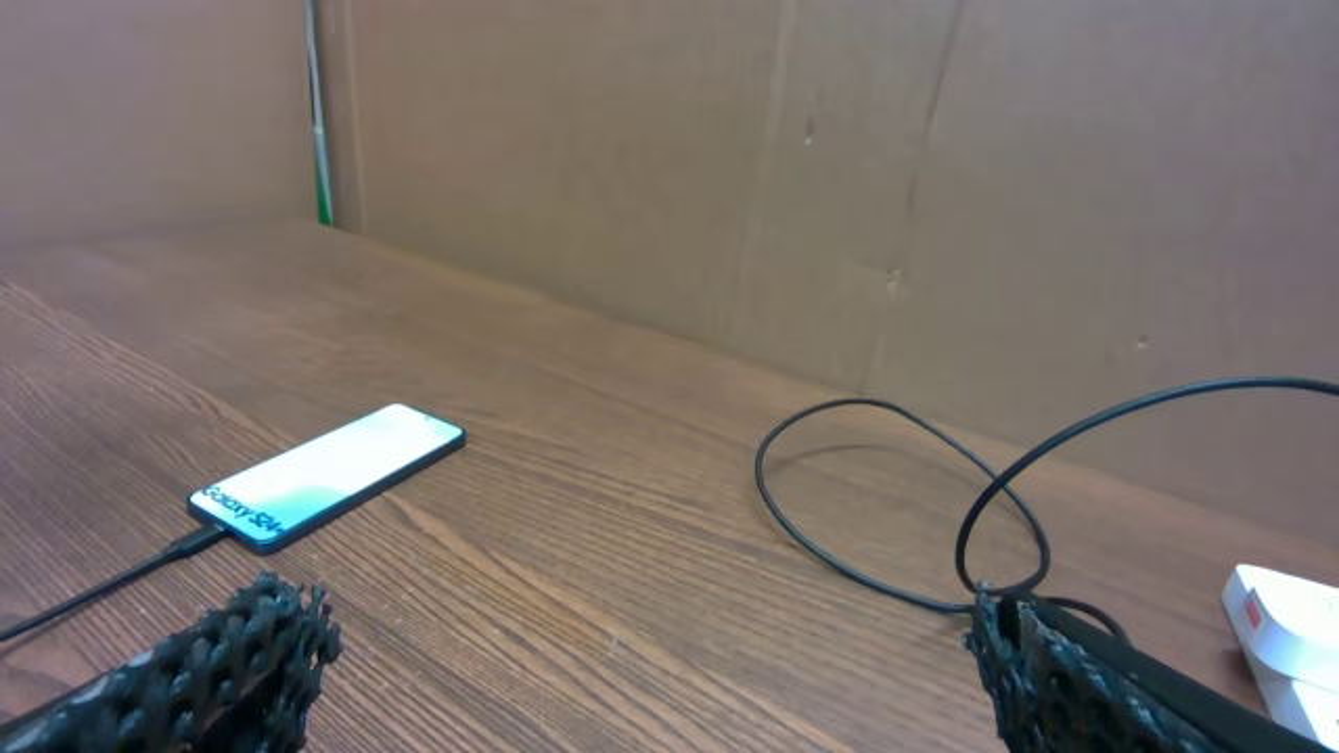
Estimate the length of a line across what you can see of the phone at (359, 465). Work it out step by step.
True span ≈ 15.4 cm
Endpoints: (224, 526), (451, 424)
Apparent span = √((451 − 224)² + (526 − 424)²) = 249 px
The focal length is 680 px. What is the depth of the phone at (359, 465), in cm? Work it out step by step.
Depth = focal length × true span ÷ apparent span = 680 × 15.4 ÷ 249 = 42.1 cm
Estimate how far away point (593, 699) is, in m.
0.305
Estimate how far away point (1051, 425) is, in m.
0.567
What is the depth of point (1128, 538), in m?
0.469
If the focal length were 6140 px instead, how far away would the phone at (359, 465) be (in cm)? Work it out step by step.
Depth = focal length × true span ÷ apparent span = 6140 × 15.4 ÷ 249 = 379.7 cm
